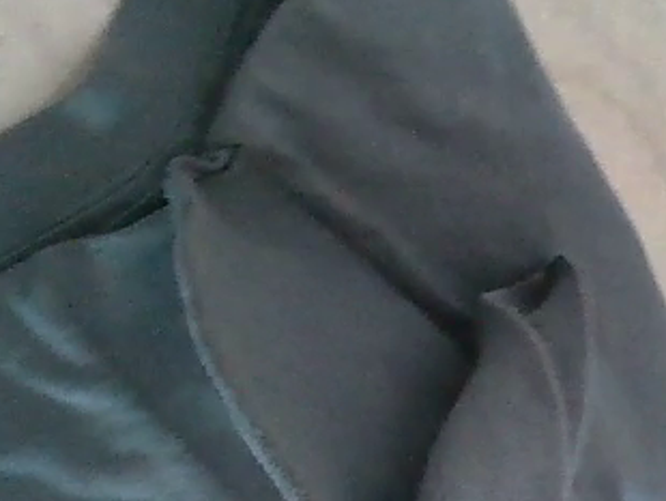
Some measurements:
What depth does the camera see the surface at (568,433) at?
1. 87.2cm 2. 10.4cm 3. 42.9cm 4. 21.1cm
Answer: 4
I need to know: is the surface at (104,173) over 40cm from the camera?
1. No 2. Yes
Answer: 1
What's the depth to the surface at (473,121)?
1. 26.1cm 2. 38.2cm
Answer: 1
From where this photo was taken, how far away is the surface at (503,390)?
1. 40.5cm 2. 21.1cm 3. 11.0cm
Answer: 2
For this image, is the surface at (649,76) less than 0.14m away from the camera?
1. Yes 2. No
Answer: 2
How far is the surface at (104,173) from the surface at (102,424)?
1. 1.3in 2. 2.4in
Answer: 2
